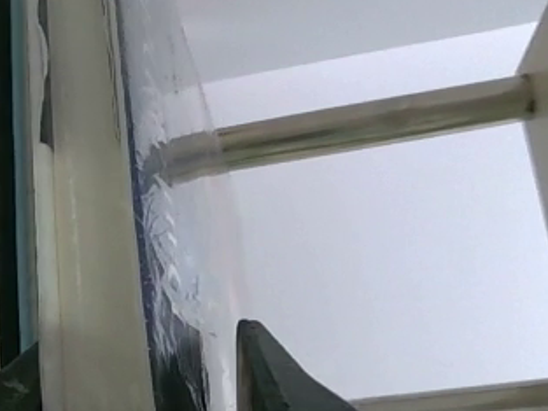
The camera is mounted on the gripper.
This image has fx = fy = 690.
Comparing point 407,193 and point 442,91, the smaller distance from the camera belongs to point 442,91.
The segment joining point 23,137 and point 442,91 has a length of 27.4 cm.
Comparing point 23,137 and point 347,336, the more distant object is point 347,336.
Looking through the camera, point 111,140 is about 11.3 cm away.
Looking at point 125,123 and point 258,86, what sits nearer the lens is point 125,123.
